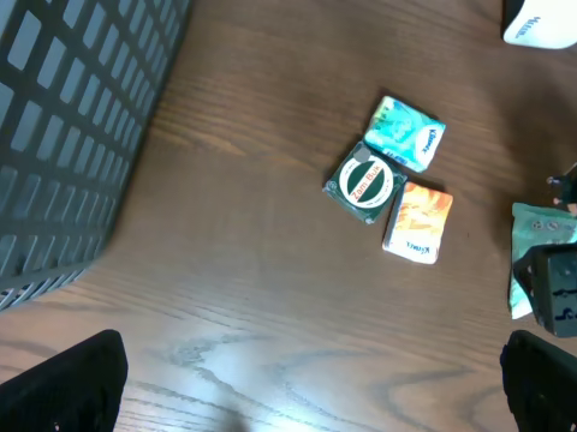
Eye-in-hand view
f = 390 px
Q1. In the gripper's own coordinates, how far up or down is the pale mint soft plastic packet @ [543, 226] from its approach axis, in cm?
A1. Go 12.5 centimetres down.

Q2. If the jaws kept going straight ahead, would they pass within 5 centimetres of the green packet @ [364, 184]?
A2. no

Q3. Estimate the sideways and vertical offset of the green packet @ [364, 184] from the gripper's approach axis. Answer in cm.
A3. It's 5.5 centimetres right and 7.4 centimetres down in the gripper's frame.

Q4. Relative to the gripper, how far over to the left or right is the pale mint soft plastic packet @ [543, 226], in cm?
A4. About 25.7 centimetres right.

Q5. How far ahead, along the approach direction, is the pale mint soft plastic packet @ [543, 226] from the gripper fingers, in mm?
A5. Something like 309 millimetres.

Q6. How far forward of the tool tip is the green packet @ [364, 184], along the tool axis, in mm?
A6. 303 millimetres or so.

